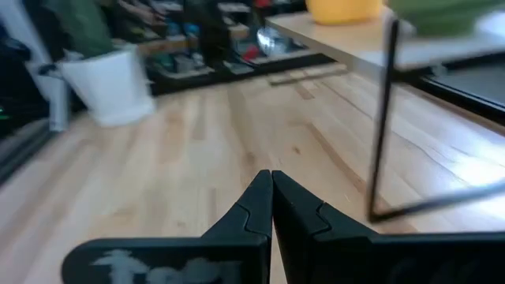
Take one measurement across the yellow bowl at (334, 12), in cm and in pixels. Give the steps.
True size ≈ 9.6 cm
Edges: (310, 12), (380, 12)
Size in pixels = 380 - 310 = 70 px
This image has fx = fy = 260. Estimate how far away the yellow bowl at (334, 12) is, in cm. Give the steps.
Depth = focal length * true size / size in pixels = 260 * 9.6 / 70 = 35.7 cm
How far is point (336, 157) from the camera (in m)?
0.341
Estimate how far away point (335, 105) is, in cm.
47.5
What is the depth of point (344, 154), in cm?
34.6
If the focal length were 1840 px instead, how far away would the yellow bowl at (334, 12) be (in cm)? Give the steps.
Depth = focal length * true size / size in pixels = 1840 * 9.6 / 70 = 252.3 cm
